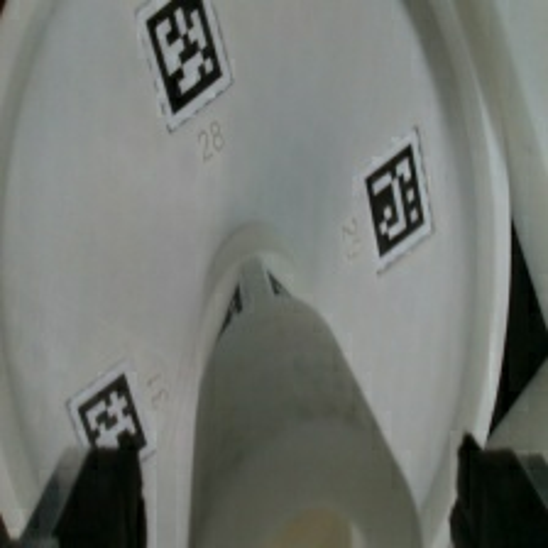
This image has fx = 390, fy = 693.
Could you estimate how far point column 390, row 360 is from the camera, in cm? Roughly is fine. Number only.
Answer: 17
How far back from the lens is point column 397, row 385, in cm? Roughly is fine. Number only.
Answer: 17
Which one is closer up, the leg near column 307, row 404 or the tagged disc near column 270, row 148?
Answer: leg
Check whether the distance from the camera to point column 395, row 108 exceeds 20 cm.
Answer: Nope.
